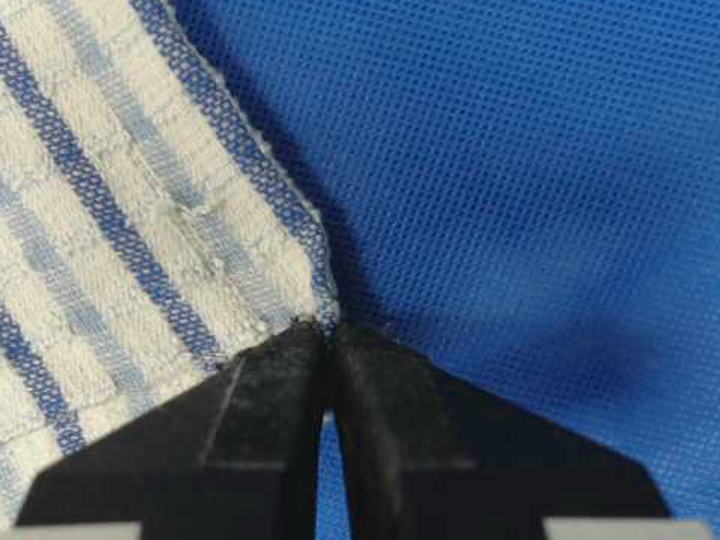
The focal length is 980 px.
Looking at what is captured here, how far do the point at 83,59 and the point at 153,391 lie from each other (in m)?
0.060

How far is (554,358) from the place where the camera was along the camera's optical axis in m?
0.171

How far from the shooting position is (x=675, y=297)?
0.170 metres

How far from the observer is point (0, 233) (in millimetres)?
175

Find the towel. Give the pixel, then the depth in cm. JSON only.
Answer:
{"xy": [12, 239], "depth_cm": 17.6}

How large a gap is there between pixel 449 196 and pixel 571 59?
3.0cm

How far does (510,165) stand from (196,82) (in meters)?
0.054

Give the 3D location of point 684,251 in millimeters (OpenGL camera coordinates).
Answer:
(55, 3, -169)

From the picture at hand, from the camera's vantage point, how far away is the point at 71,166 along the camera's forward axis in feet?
0.575

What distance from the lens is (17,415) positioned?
17.6cm

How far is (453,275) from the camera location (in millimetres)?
169

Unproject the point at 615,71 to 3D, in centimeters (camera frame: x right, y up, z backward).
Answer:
(4.2, 3.2, -16.5)

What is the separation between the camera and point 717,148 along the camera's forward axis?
0.547 feet

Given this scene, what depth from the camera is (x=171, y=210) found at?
0.176m
